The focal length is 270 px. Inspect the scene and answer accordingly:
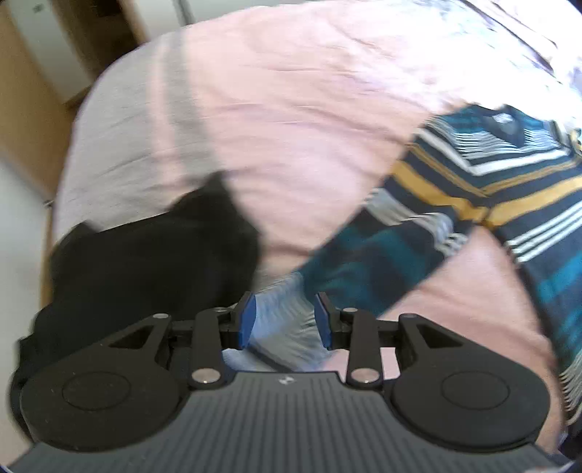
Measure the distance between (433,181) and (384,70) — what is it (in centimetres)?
32.2

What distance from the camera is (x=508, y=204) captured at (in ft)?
0.968

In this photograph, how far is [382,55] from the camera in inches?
19.92

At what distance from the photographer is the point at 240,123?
0.398m

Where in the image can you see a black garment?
(145, 262)

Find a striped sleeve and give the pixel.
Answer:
[367,262]

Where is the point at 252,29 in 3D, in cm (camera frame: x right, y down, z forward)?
(-11.3, -59.9, 58.4)

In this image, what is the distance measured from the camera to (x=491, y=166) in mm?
331

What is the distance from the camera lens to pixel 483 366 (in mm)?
56

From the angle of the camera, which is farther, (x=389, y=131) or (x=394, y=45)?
(x=394, y=45)

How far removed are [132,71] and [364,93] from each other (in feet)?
2.002

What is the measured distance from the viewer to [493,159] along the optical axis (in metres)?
0.336

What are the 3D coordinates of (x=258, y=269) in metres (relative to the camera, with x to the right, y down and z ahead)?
(-0.037, 0.030, 0.292)

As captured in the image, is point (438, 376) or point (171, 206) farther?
point (171, 206)

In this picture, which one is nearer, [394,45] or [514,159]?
[514,159]

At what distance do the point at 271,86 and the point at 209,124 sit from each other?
14.8 cm

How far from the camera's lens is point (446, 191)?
316 millimetres

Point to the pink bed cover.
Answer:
(291, 109)

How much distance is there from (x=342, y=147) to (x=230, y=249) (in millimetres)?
216

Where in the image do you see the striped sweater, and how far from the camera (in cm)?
(509, 189), 30.6 cm

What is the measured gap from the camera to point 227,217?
307 mm
